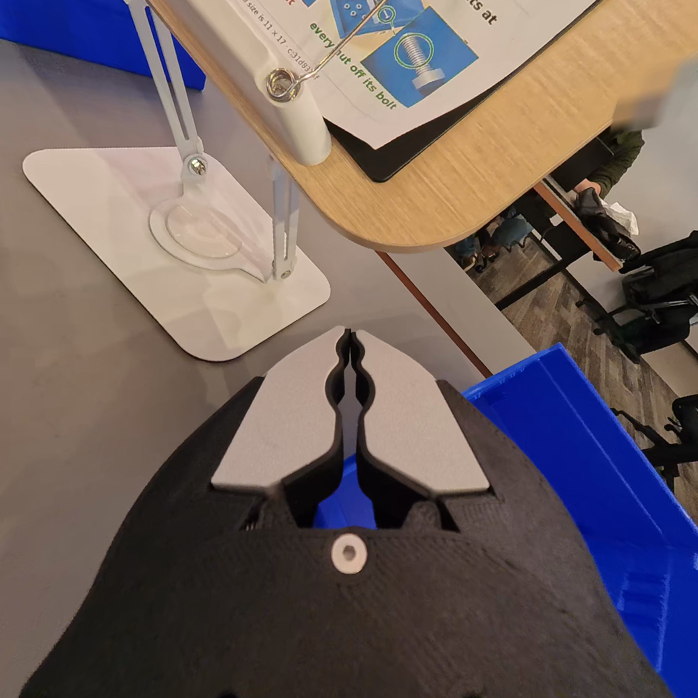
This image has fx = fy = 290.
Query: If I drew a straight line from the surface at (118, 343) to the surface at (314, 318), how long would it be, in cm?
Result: 15.7
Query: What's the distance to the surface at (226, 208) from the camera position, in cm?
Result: 29.9
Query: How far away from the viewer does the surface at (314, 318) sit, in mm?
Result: 295
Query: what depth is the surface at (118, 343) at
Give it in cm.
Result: 19.8
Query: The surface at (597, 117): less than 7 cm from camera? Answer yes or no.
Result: no
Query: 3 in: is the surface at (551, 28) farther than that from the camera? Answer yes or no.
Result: yes
